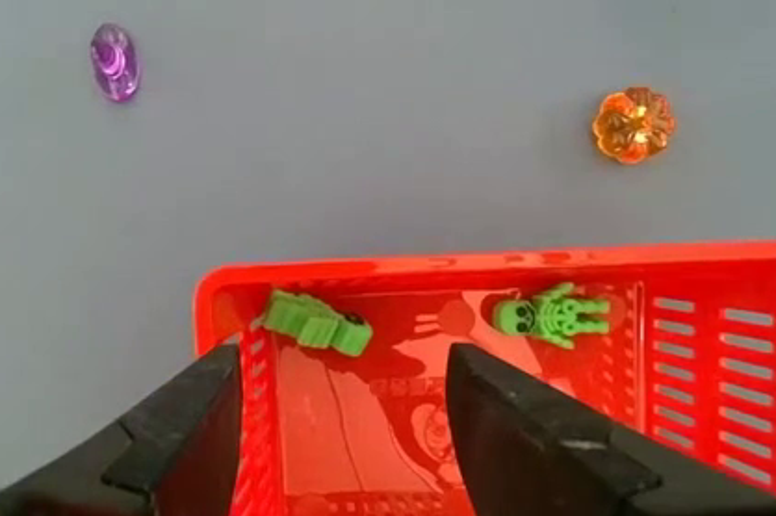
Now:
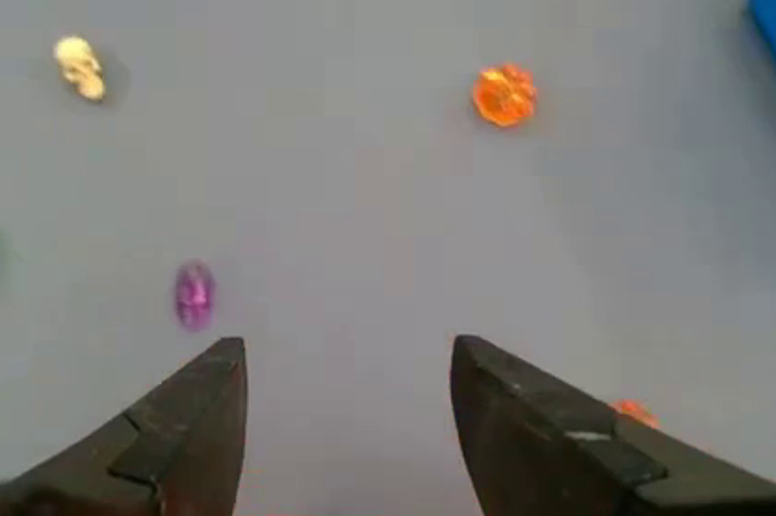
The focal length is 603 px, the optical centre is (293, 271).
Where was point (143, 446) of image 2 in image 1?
on the gripper
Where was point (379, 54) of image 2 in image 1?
out of view
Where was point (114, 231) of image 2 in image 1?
[6, 8]
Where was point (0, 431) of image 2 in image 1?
out of view
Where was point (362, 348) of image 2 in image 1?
[320, 90]
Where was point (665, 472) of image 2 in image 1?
on the gripper
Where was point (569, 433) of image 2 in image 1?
on the gripper
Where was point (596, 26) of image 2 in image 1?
out of view
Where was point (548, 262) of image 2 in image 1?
out of view
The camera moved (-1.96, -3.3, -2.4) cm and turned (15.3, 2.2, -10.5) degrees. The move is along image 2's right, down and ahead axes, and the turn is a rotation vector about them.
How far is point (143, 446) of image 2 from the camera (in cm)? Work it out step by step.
Same point in image 1: it moves with the camera, so can't triangulate
Depth ~ 6.6 cm
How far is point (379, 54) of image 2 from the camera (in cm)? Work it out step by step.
Same point in image 1: out of view, so can't triangulate
Depth ~ 25.5 cm
